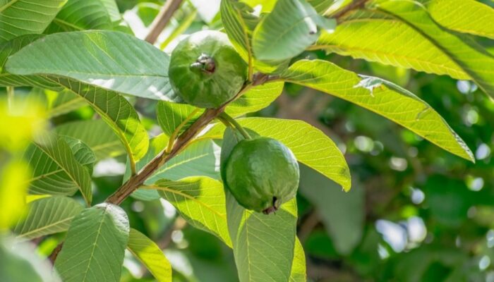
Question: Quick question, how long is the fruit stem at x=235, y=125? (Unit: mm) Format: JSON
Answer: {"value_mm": 26}

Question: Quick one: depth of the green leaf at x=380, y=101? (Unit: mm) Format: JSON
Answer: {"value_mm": 758}

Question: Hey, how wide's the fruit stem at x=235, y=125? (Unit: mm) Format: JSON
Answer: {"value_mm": 3}

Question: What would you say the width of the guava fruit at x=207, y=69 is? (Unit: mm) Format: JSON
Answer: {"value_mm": 47}

